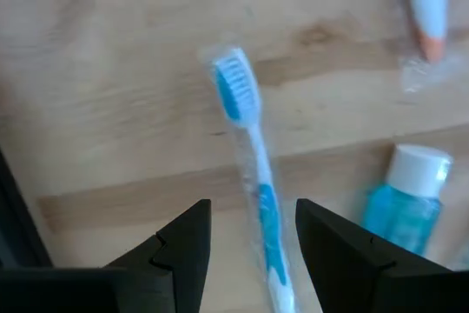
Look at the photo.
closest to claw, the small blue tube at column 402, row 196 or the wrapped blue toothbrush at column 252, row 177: The wrapped blue toothbrush
